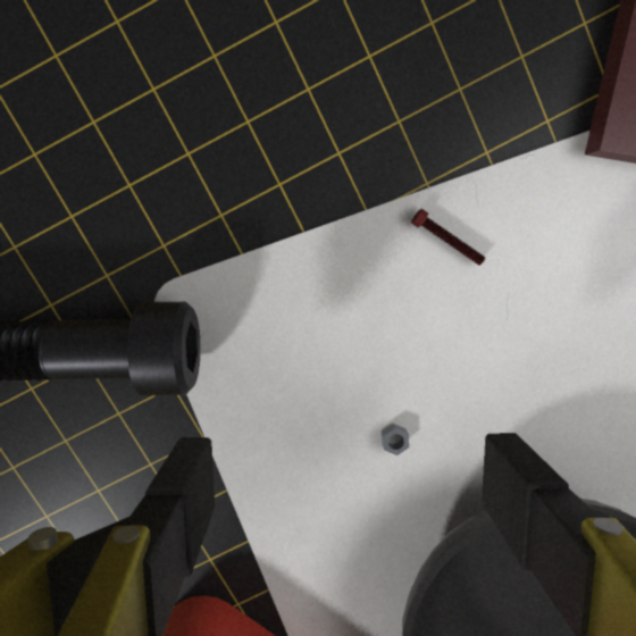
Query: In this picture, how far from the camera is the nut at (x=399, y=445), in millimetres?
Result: Roughly 181 mm.
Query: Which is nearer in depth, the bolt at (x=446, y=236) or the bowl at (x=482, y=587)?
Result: The bolt.
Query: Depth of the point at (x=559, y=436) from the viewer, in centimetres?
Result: Roughly 18.5 cm.
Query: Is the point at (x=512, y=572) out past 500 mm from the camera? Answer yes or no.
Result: No.
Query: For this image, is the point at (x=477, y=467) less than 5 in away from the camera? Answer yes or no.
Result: No.
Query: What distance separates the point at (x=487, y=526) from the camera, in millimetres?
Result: Roughly 158 mm.
